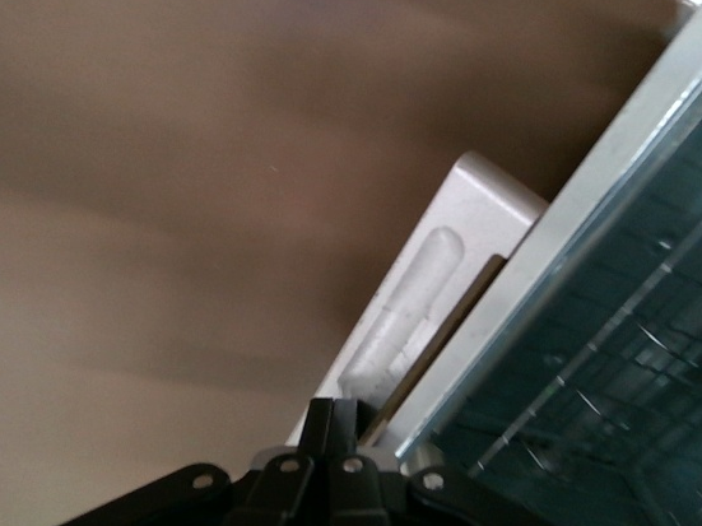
Can you tell how far the oven door seen at (619,362) is from the camera? (in cm) Round it. Digits only.
27
Estimate, in the real 3D scene, the distance from the oven door seen at (619,362) to pixel (78,55). (in cm) Round it. Digits only.
31
Roughly how much farther back than pixel (300,116) is pixel (107,313)? (in cm) Round it. Digits only.
6
Distance from pixel (107,313) to pixel (480,494)? (in cm) Round it. Digits only.
27
Between pixel (692,106) and pixel (94,80), which is further from where the shot was taken?
pixel (94,80)
What's the range from the camera to pixel (480,494)? (in cm) Round it. Digits only.
10
Estimate the true distance between pixel (692,106) and pixel (658,427). (in cm) Round it. Digits only.
25
